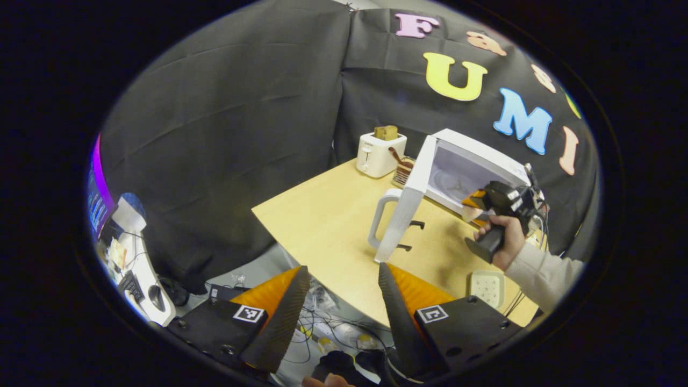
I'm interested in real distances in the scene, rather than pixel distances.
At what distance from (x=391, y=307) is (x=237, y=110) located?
2.880 feet

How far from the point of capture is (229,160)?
675 mm

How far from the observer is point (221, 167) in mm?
657

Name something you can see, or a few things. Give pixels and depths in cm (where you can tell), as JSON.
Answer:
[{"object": "light sleeve", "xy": [543, 273]}, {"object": "empty pale tray", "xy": [486, 287]}, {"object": "white toaster", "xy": [378, 153], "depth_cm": 61.7}]

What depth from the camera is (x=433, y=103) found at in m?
0.699

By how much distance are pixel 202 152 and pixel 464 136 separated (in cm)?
116.4

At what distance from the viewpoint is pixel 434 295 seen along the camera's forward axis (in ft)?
0.266

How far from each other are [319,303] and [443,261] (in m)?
0.832

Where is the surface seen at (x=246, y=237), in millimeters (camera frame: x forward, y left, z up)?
(950, 624, -306)

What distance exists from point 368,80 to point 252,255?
5.022 feet

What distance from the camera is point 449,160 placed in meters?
0.521

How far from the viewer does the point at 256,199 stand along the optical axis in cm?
89.4

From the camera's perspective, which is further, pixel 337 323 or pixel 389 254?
pixel 337 323

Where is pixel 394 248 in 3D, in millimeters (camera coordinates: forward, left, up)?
(332, -108, -123)

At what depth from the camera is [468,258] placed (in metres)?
0.382

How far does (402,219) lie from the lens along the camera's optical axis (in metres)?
0.273

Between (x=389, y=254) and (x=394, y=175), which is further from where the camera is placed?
(x=394, y=175)

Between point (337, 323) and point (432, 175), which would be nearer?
point (432, 175)
